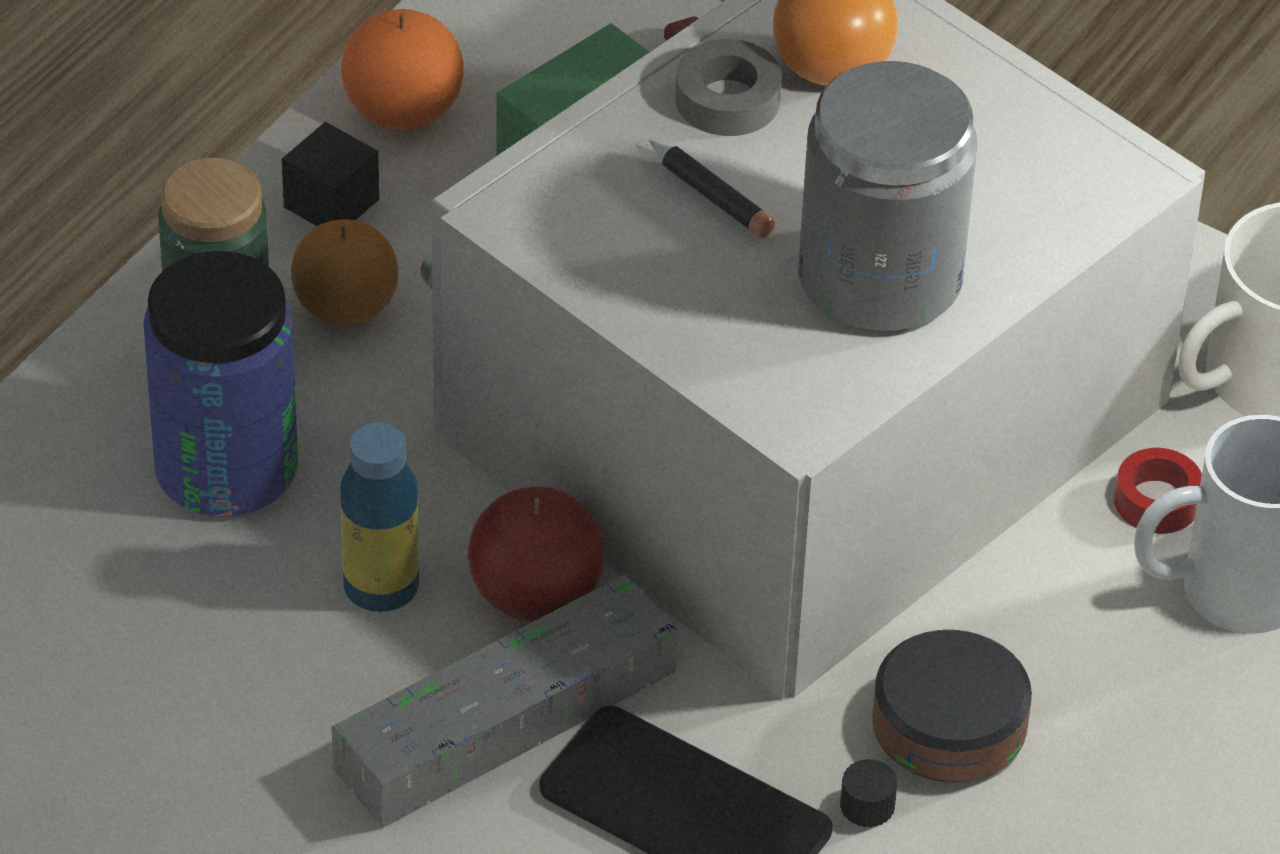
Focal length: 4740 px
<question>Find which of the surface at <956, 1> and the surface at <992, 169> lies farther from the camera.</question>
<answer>surface at <956, 1></answer>
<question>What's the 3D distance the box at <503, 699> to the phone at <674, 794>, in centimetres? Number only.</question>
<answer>11</answer>
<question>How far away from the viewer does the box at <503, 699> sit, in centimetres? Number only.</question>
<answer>255</answer>
